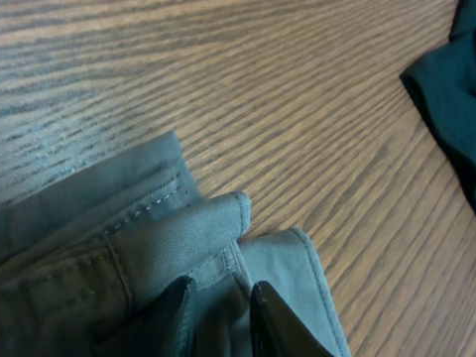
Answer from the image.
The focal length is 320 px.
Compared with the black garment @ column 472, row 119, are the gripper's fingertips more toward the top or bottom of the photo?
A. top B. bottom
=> B
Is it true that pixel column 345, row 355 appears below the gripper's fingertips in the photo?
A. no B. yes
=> B
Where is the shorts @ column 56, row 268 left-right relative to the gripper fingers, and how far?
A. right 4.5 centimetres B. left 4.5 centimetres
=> B
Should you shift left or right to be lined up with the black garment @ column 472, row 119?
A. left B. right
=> B
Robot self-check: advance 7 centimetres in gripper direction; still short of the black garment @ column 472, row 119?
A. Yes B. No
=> A
